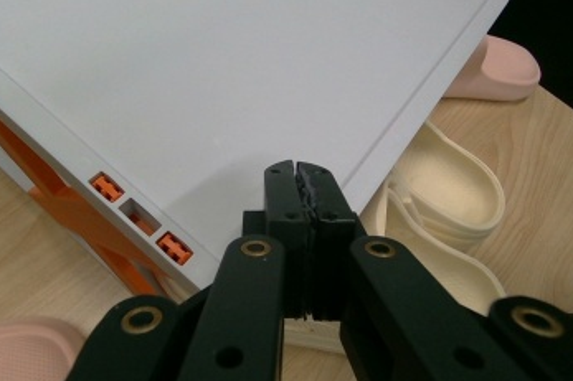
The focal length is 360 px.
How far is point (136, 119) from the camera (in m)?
0.117
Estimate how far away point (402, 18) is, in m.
0.168
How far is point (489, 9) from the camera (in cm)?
18.5
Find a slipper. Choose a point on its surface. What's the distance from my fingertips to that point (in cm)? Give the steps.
Where the fingertips would meet: pixel (289, 211), depth ≈ 11.4 cm
Slipper: pixel (499, 76), depth ≈ 40.1 cm
Ahead = object depth - fingertip depth = 40.1 - 11.4 = 28.7 cm
Right of the fingertips ≈ 26.1 cm
Down from the fingertips ≈ -13.4 cm
Distance = sqrt(ahead^2 + right^2 + down^2) = sqrt(28.7^2 + 26.1^2 + (-13.4)^2) = 41.0 cm
